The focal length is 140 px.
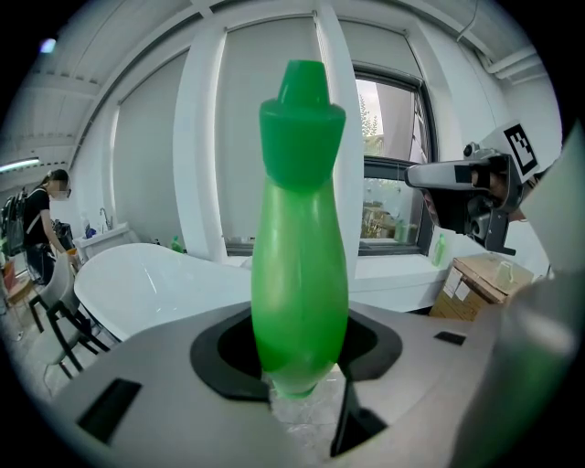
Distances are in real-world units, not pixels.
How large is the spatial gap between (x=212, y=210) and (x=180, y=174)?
0.315 meters

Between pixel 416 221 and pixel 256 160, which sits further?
pixel 416 221

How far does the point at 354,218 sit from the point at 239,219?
71.6 centimetres

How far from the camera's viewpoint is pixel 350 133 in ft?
1.793

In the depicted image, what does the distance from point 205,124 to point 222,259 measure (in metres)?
0.942

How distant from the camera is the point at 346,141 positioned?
22.13 inches

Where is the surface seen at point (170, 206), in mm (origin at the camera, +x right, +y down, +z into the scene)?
(-1032, -219, 927)

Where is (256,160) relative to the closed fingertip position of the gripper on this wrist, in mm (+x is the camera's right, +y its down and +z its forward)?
(-236, -502, 679)

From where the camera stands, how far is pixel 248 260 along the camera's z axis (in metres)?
0.848

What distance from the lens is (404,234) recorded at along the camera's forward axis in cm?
114.3

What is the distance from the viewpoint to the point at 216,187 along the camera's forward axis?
2.805ft

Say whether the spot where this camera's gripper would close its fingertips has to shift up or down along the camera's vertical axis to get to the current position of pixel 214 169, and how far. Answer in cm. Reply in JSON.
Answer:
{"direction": "up", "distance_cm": 48.0}

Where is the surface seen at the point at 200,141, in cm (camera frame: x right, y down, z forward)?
(-56.5, -55.8, 66.1)

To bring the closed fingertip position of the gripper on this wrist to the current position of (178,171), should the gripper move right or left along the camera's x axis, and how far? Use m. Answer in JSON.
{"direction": "left", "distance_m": 0.721}

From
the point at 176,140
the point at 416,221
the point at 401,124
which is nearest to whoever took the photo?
the point at 176,140

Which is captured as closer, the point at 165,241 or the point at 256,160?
the point at 256,160

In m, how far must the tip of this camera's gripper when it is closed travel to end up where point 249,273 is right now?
0.652

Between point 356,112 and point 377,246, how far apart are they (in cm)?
94.2

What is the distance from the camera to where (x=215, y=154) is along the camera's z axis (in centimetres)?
79.3

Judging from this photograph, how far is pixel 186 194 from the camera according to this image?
712mm

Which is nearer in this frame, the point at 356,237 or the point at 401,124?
the point at 356,237

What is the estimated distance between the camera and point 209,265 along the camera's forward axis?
29.25 inches

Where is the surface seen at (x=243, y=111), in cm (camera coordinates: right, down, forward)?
(-32.1, -78.4, 70.1)

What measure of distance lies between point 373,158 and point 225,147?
38.70 inches

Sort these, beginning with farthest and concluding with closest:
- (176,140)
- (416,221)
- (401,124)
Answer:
(416,221)
(401,124)
(176,140)

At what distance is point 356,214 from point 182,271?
1086mm

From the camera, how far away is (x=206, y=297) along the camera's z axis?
2.392 ft
